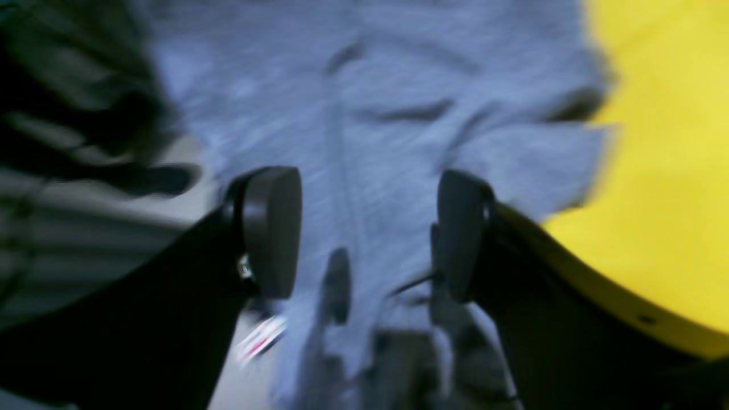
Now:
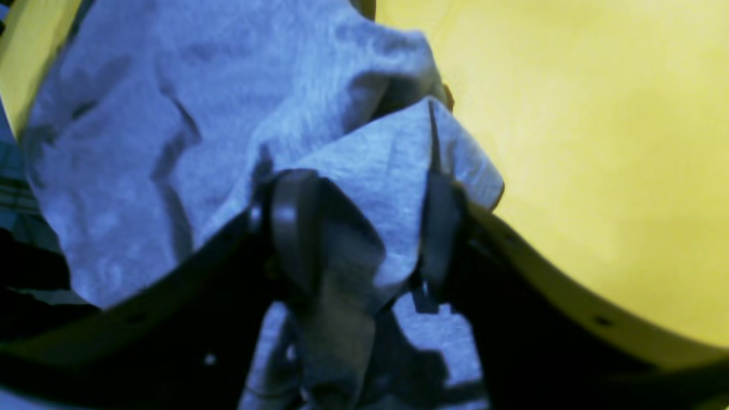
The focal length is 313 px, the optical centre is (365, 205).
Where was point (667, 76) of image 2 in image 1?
[694, 175]
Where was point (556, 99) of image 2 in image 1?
[630, 162]
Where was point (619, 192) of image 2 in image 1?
[645, 229]
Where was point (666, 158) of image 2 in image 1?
[675, 220]
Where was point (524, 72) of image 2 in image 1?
[618, 137]
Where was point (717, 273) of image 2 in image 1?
[677, 287]
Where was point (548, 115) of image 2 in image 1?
[622, 170]
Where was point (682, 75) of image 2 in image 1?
[701, 178]
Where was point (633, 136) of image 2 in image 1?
[664, 201]
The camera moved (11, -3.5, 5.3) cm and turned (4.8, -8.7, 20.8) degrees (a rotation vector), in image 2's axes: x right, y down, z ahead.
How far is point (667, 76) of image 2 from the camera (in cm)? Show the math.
In image 1: (694, 175)
Lens distortion: small
With the camera's turn undone = (694, 175) rotated by (-4.8, 8.7, -20.8) degrees = (767, 54)
Disparity in x = 767 - 667 = 100 px
Pixels from centre = 767 - 365 = 402 px
Depth = (focal length × move right - pixels from centre × move ahead) / disparity = (313 × 11 - 402 × 5.3) / 100 = (3443 - 2130.6) / 100 = 1312.4 / 100 = 13.1 cm
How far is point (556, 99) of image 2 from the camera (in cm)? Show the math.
In image 1: (630, 162)
Lens distortion: small
With the camera's turn undone = (630, 162) rotated by (-4.8, 8.7, -20.8) degrees = (681, 72)
Disparity in x = 681 - 556 = 125 px
Pixels from centre = 681 - 365 = 316 px
Depth = (focal length × move right - pixels from centre × move ahead) / disparity = (313 × 11 - 316 × 5.3) / 125 = (3443 - 1674.8) / 125 = 1768.2 / 125 = 14.1 cm
